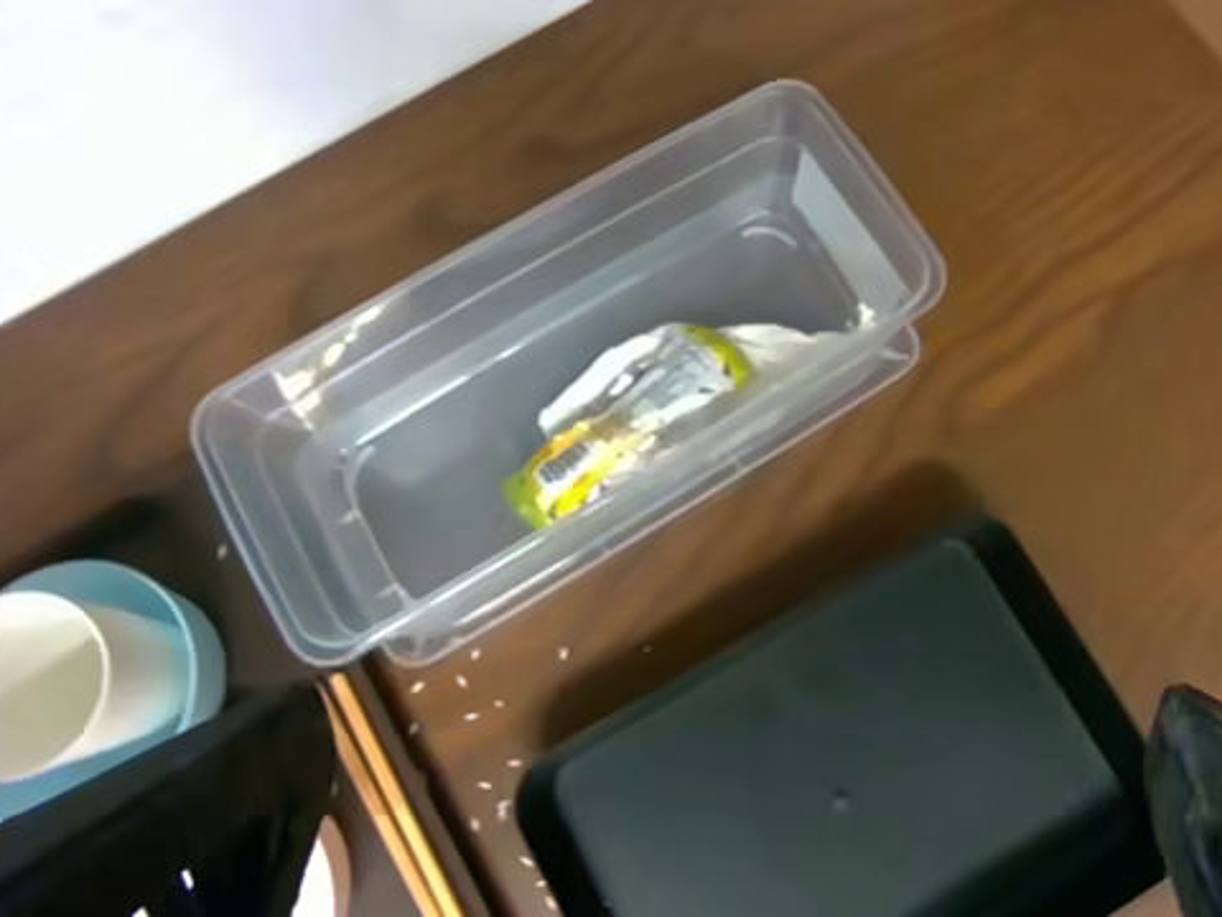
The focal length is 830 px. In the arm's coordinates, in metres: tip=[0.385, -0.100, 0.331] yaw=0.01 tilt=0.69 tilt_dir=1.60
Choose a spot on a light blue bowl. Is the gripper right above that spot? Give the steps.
Light blue bowl: pixel (133, 594)
Spot straight below the gripper: (743, 695)
Error right in the picture ≈ -0.292 m
Error up in the picture ≈ 0.044 m
Picture right, in the arm's axes = (cos(yaw), sin(yaw)) = (cos(0.01), sin(0.01)) = (1.000, 0.010)
Picture up, in the arm's axes = (-sin(yaw), cos(yaw)) = (-0.010, 1.000)
Move = error right × picture right + error up × picture up = -0.292 × (1.000, 0.010) + 0.044 × (-0.010, 1.000) = (-0.292, 0.041) m
Target = tip + move = (0.385, -0.100) + (-0.292, 0.041) = (0.093, -0.059) m
Length of the move = √((-0.292)² + 0.041²) = 0.295 m
Lined up (within 0.02 m)? 0.295 ≥ 0.02, so no
